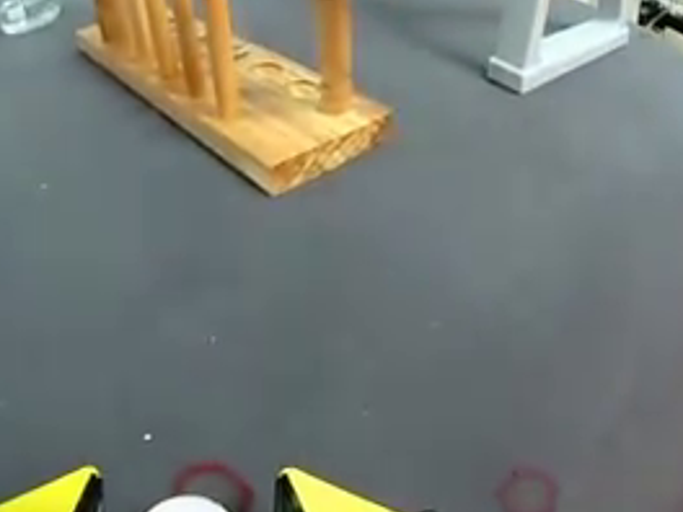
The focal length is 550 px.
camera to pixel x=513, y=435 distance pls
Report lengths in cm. About 14.3 cm
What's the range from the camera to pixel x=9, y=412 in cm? About 13.9 cm
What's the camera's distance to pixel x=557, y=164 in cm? About 23.8 cm
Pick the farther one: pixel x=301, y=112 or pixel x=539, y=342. Pixel x=301, y=112
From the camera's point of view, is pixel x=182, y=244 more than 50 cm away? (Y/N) N
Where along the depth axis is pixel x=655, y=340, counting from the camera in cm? About 16.8 cm
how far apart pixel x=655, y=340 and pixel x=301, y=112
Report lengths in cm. About 17.3 cm
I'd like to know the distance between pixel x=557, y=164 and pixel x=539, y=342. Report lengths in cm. About 10.5 cm
